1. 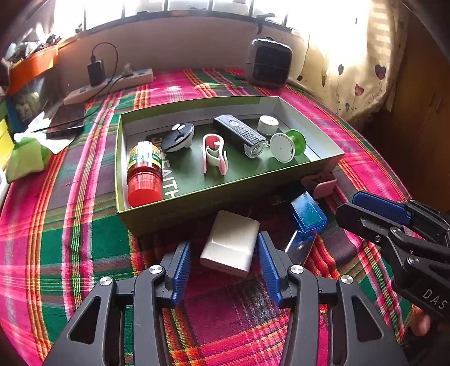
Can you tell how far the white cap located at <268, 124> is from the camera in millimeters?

Approx. 208 millimetres.

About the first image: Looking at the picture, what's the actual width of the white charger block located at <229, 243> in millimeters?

Approx. 31 millimetres.

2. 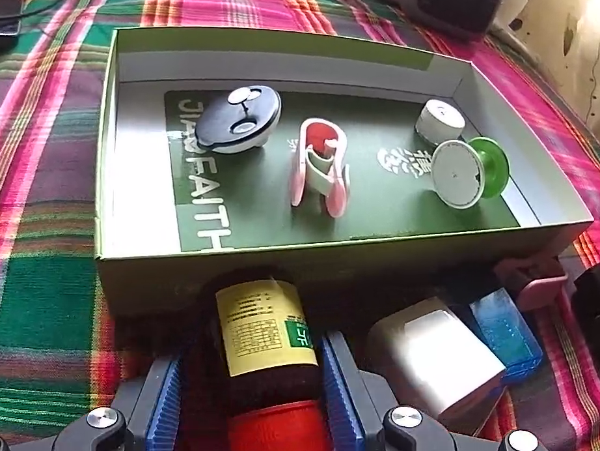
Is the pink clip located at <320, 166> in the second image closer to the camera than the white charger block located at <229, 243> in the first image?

No.

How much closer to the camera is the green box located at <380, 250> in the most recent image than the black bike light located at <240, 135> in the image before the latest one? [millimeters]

54 millimetres.

